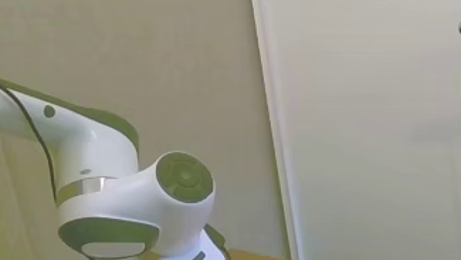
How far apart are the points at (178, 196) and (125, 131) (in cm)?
13.1
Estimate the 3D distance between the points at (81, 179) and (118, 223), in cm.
6.5
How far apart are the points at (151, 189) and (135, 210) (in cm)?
3.1
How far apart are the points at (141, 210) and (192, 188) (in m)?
0.061
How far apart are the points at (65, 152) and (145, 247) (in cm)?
14.3
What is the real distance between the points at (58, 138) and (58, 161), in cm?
2.6
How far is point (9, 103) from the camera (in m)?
0.568
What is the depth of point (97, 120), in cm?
66.3
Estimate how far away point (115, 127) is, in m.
0.675
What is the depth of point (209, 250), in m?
0.763
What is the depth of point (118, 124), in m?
0.680
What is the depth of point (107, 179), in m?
0.627
